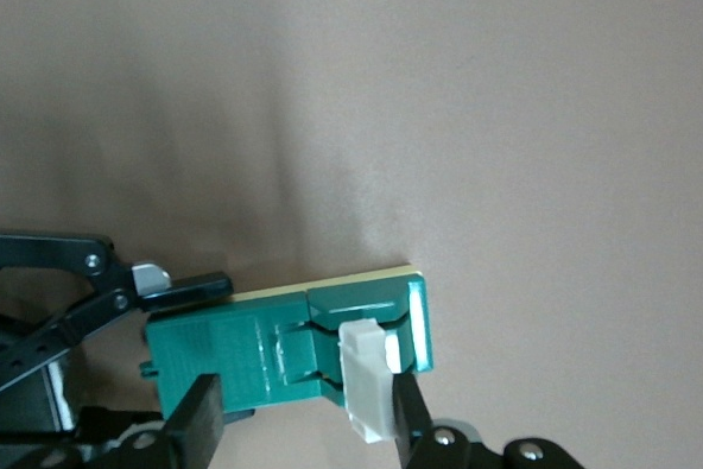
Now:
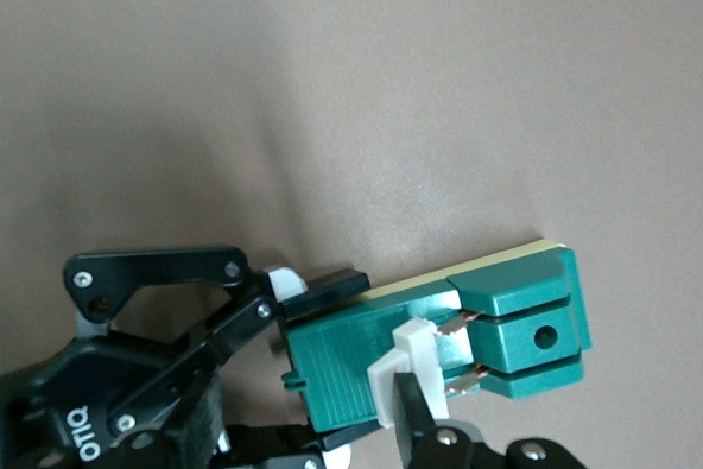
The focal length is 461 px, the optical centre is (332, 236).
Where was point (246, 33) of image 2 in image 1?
[147, 38]
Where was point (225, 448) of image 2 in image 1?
[69, 426]
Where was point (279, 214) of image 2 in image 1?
[162, 212]
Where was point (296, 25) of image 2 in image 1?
[196, 37]
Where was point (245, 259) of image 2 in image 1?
[111, 251]
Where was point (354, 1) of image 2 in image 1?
[254, 22]
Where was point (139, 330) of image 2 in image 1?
[13, 307]
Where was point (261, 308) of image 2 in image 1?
[119, 299]
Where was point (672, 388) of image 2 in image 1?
[514, 413]
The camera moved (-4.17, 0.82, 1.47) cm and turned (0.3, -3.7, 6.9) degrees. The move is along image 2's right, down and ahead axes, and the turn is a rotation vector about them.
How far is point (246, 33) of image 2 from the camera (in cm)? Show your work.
In image 1: (147, 38)
Lens distortion: small
Corrected for the turn = (147, 38) rotated by (-0.3, 3.7, -6.9) degrees = (160, 67)
Shift in x = 160 - 246 = -86 px
Pixels from centre = 160 - 332 = -172 px
Depth = (focal length * move right - pixels from centre * move ahead) / shift = (461 * (-4.17) - (-172) * 1.47) / (-86) = (-1922.37 - (-252.84)) / (-86) = -1669.53 / (-86) = 19.4 cm
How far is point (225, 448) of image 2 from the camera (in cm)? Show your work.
In image 1: (69, 426)
Lens distortion: small
Corrected for the turn = (69, 426) rotated by (-0.3, 3.7, -6.9) degrees = (130, 450)
Shift in x = 130 - 225 = -95 px
Pixels from centre = 130 - 332 = -202 px
Depth = (focal length * move right - pixels from centre * move ahead) / shift = (461 * (-4.17) - (-202) * 1.47) / (-95) = (-1922.37 - (-296.94)) / (-95) = -1625.43 / (-95) = 17.1 cm
